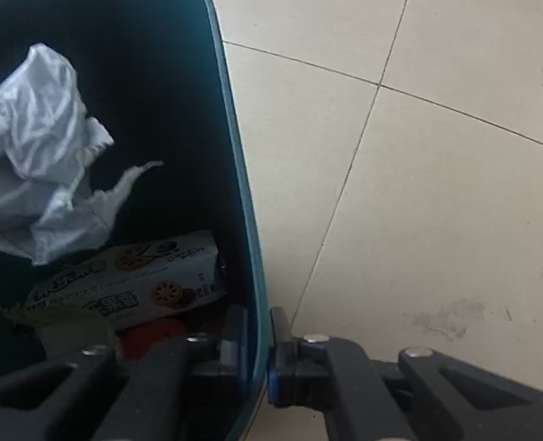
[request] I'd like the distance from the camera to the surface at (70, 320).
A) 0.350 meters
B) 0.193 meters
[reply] A) 0.350 meters
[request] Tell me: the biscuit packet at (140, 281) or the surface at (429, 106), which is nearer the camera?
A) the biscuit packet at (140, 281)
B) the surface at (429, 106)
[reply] A) the biscuit packet at (140, 281)
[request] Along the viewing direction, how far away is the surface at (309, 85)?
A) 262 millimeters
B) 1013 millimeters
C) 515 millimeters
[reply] C) 515 millimeters
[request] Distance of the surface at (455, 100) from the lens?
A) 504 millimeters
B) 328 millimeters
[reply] A) 504 millimeters
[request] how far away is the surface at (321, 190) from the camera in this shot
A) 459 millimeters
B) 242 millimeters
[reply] A) 459 millimeters
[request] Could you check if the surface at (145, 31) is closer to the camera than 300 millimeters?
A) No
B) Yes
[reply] B) Yes
